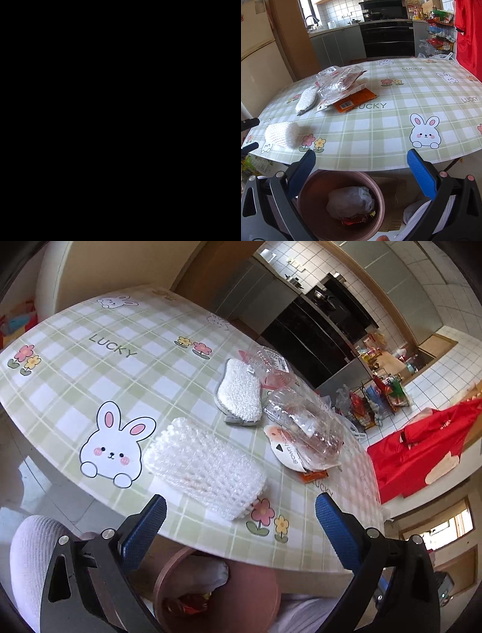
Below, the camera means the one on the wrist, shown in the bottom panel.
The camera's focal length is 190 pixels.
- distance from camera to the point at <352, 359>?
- approximately 160.8 centimetres
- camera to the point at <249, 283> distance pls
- approximately 108.6 centimetres
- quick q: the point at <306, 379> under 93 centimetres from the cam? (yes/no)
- no
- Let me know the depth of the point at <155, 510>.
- approximately 9.2 centimetres
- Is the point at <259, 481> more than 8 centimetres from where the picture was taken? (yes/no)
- yes
